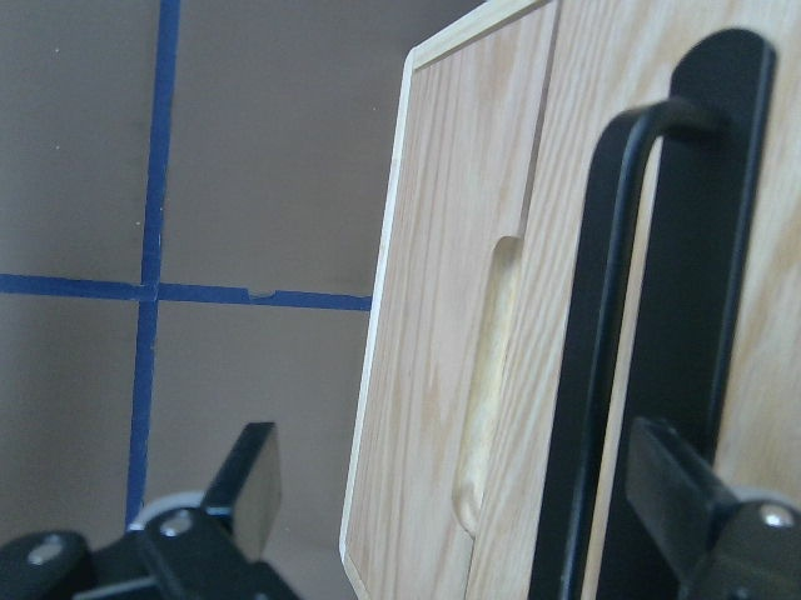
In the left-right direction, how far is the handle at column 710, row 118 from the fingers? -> Right 0.063 metres
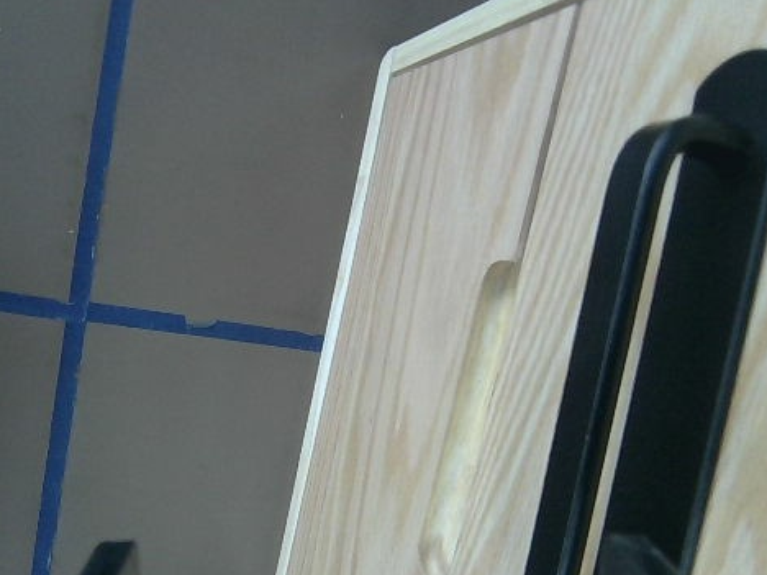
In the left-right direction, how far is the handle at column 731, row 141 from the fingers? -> Right 0.088 metres
